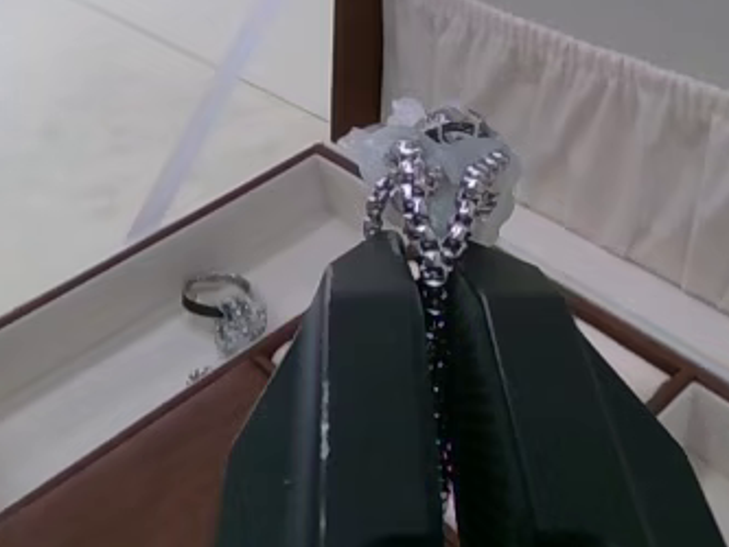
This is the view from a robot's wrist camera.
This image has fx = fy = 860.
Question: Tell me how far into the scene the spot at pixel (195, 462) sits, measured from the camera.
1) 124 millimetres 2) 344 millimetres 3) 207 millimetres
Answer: 3

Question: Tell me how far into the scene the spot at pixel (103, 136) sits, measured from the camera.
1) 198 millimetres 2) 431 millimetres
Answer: 2

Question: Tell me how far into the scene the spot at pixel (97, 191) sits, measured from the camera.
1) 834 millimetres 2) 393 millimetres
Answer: 2

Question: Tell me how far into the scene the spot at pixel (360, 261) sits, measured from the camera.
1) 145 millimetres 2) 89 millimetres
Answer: 2

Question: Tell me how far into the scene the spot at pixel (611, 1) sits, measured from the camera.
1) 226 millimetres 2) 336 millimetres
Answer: 1

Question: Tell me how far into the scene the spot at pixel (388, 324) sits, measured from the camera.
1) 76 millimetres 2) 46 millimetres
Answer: 1

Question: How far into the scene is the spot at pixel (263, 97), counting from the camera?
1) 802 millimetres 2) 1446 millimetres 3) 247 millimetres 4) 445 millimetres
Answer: 4

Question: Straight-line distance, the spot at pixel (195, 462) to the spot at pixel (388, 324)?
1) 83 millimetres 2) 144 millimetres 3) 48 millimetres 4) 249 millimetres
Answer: 2

